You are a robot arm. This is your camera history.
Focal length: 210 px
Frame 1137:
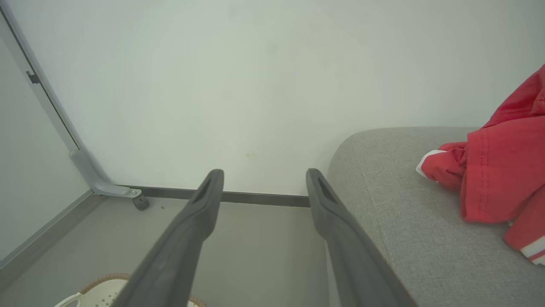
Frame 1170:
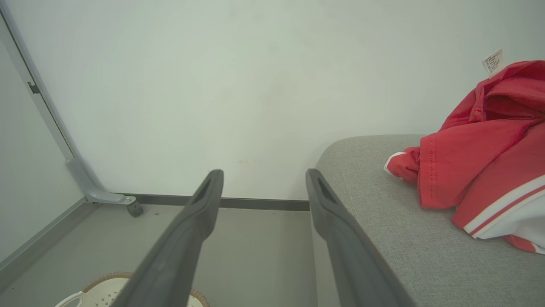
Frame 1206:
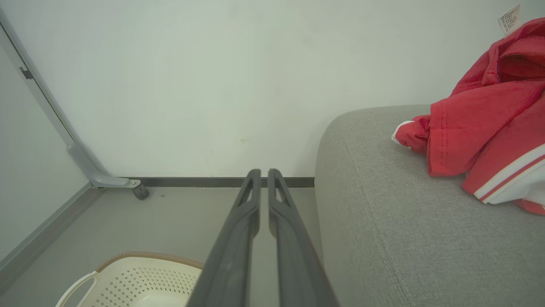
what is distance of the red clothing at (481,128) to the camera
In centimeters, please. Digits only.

23.6

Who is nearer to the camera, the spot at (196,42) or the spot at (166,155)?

spot at (196,42)

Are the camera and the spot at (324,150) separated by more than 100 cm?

no

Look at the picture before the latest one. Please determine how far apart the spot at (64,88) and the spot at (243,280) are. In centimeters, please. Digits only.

83.6

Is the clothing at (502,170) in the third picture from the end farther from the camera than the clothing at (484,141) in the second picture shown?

no

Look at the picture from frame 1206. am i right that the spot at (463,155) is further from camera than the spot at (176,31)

no

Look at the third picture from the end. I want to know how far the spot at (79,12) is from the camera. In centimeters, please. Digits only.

50.1

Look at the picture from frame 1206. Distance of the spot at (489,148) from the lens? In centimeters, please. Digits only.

23.2

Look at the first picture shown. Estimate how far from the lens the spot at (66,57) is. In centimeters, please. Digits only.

58.0

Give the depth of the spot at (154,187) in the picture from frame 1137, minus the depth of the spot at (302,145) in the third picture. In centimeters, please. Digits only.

14.7

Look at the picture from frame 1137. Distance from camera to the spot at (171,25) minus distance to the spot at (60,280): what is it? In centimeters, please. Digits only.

-9.7

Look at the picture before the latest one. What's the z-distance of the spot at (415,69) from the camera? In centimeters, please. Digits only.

49.9

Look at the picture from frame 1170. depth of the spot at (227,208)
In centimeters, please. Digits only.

84.1

